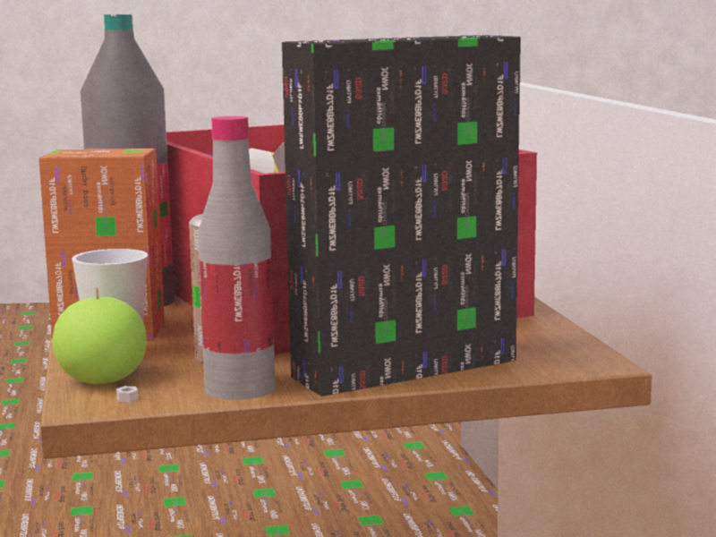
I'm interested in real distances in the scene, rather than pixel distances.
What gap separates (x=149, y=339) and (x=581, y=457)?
2.429 ft

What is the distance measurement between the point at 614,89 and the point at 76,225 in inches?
120.38

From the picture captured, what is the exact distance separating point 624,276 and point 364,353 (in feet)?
1.917

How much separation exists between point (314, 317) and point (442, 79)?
225 mm

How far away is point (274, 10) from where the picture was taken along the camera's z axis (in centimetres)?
385.8

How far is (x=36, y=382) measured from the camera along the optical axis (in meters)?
3.190

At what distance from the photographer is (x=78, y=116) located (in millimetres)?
3907

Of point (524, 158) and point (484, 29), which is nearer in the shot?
point (524, 158)

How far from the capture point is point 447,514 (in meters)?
2.344

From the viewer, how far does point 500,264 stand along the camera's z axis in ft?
3.515

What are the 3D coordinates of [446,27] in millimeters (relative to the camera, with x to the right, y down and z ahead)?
(284, -776, 3891)

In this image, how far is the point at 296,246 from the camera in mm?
1017

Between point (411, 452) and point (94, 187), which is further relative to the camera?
point (411, 452)

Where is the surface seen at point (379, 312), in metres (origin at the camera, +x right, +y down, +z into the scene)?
(0.019, 0.037, 1.021)

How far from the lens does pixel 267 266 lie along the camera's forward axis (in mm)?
998

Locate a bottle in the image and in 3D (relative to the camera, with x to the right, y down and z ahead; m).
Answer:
(235, 273), at (-0.099, 0.004, 0.982)

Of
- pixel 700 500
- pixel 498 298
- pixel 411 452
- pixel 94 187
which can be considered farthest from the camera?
pixel 411 452

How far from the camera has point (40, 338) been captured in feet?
11.821
